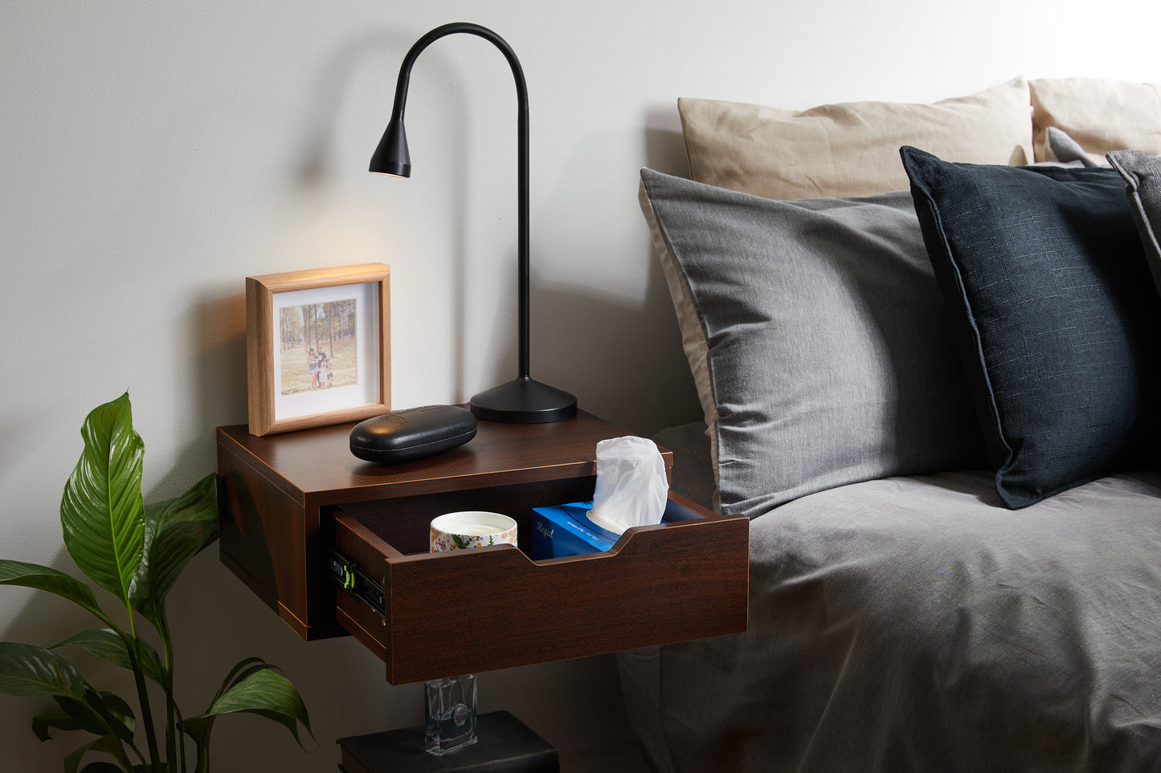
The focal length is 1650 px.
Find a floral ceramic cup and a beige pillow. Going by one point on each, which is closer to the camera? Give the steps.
Floral ceramic cup: at (470, 530), depth ≈ 183.9 cm
Beige pillow: at (848, 140), depth ≈ 236.7 cm
Compare the depths: 183.9 < 236.7
Answer: floral ceramic cup
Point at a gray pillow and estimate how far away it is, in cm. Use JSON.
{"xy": [811, 340], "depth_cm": 206.8}
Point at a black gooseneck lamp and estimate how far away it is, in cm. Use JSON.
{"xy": [398, 165], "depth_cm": 202.9}
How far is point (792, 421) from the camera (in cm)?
205.8
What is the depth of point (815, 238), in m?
2.137
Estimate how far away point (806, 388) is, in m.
2.061
